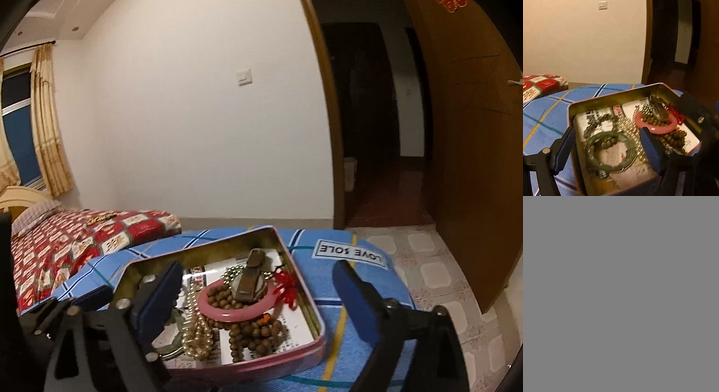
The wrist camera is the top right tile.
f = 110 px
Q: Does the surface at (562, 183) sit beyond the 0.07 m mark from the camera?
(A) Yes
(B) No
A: A
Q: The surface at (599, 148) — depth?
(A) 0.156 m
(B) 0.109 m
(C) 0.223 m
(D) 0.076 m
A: A
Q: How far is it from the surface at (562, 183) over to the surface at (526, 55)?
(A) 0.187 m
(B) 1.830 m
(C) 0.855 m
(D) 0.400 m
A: B
